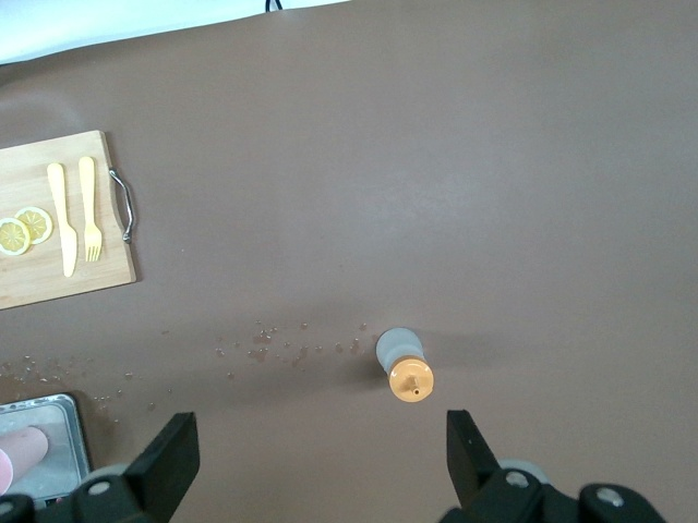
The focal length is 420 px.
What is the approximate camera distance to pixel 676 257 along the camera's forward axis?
2.141ft

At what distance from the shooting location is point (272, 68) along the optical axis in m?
0.649

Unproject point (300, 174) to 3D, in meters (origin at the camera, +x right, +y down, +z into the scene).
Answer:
(-0.079, -0.137, 0.655)

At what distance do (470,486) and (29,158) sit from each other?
772 mm

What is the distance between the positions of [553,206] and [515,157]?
0.097 meters

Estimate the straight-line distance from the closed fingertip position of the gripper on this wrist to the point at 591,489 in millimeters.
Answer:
94

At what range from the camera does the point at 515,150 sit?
0.650 meters

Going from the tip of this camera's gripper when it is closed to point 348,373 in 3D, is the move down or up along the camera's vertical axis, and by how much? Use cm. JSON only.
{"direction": "down", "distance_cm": 11.4}

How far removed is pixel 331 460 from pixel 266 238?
0.368 metres

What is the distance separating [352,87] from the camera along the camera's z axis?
64.9 centimetres

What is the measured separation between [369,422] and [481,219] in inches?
14.36

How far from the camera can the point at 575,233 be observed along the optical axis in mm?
654

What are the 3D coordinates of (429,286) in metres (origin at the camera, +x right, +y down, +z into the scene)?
(0.121, 0.036, 0.660)

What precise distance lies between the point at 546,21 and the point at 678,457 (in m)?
0.715

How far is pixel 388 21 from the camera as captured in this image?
0.645m

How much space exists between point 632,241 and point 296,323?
540 millimetres

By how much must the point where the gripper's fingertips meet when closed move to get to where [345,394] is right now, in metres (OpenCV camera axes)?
(0.001, 0.149, 0.503)

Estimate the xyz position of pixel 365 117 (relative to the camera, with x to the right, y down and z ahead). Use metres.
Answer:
(0.022, -0.226, 0.651)

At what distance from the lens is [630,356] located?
65.9 cm

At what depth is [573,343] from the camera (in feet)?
2.166

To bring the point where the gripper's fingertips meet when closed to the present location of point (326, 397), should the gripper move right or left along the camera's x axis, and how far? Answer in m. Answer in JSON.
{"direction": "left", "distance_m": 0.029}

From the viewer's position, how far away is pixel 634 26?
25.19 inches
